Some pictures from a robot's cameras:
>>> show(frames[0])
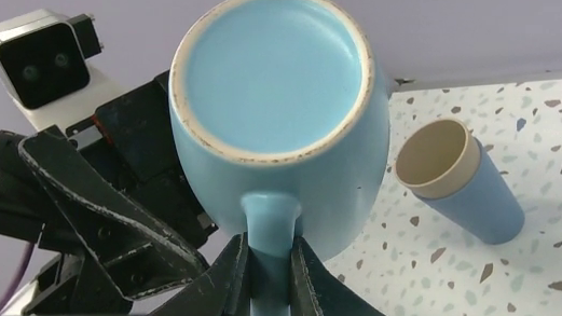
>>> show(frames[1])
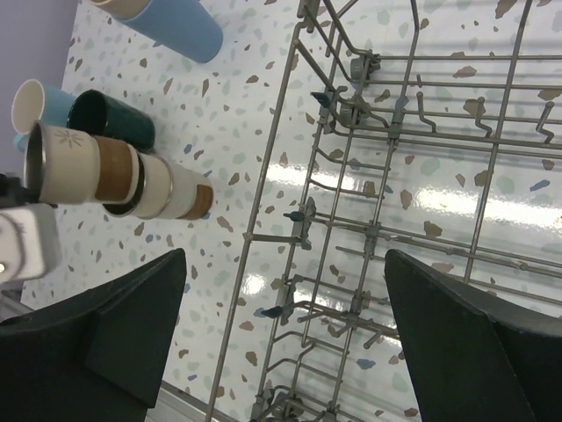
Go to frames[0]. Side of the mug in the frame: right.
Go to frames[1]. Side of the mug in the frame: left.
